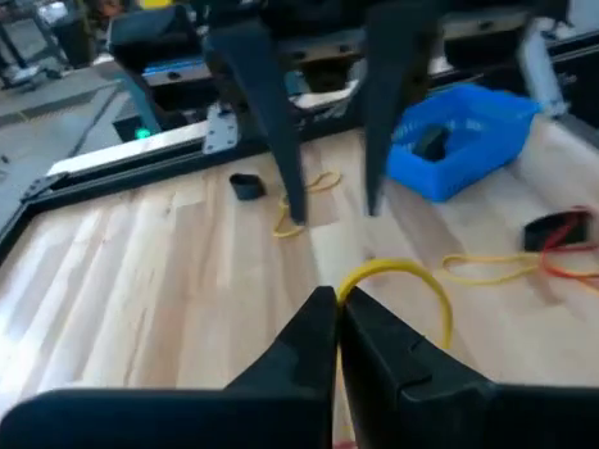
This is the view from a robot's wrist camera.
- Looking at the blue basket, how wide is it? Roughly is fine.
- Around 0.16m
- The blue basket — depth? Roughly is fine.
- Around 0.49m
